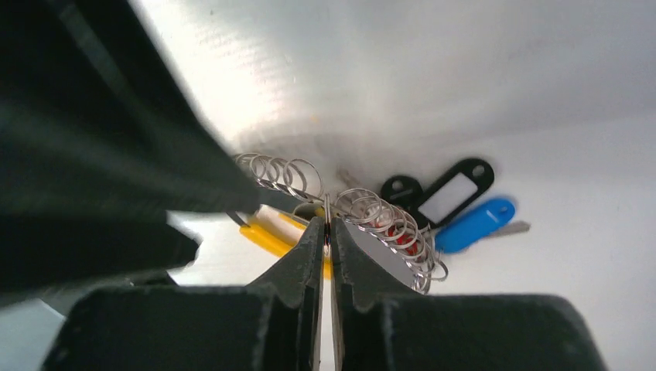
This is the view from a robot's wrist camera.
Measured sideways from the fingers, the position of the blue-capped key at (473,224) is 8 centimetres to the right.
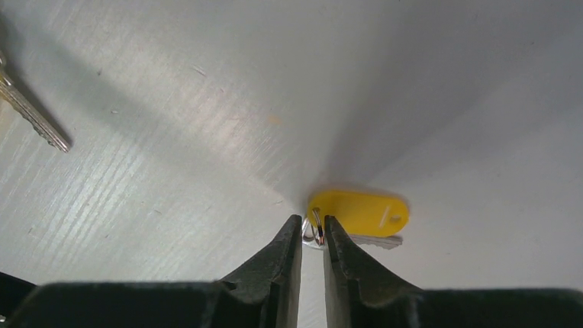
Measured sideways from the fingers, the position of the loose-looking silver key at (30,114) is 10 centimetres to the left.
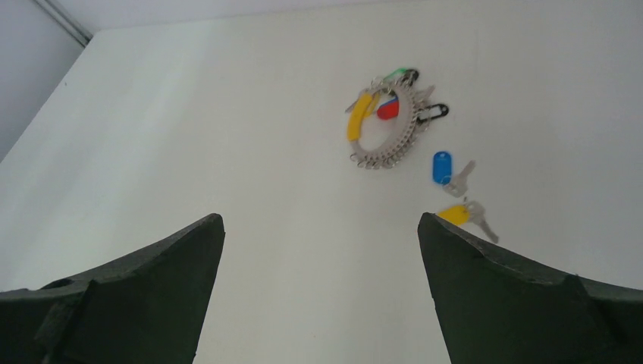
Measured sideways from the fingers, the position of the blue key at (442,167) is 15 centimetres to the right.
